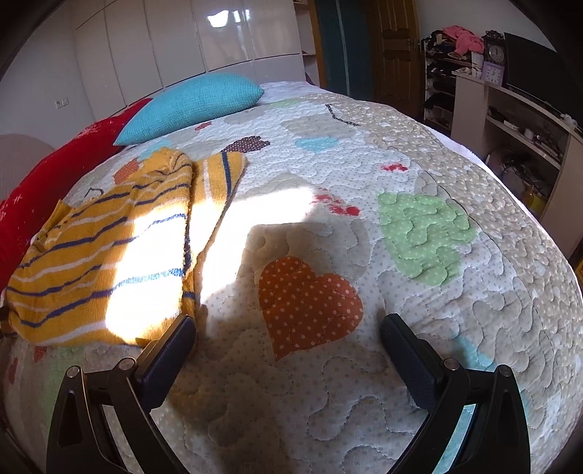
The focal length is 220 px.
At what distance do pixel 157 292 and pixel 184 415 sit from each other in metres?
0.068

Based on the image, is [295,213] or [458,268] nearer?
[458,268]

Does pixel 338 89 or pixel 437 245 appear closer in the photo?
pixel 437 245

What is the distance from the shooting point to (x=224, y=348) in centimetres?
10.5

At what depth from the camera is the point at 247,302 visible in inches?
4.83

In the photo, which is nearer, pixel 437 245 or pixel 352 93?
pixel 437 245

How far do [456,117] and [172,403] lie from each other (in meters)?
1.828

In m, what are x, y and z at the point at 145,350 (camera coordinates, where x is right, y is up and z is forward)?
(-0.059, -0.041, 0.072)

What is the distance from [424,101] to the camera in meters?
1.577

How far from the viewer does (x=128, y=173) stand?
364 mm

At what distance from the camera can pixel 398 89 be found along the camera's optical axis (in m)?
1.881

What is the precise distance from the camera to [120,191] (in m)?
0.179

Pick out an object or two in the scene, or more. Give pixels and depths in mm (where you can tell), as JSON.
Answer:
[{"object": "turquoise pillow", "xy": [192, 106], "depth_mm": 444}, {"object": "wooden door", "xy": [394, 47]}]

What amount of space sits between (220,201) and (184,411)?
0.151 metres

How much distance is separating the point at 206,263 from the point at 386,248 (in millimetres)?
122

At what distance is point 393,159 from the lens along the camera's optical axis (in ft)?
0.669

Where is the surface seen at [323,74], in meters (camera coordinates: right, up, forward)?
(0.443, 2.189, 2.116)

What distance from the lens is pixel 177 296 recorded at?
0.347ft
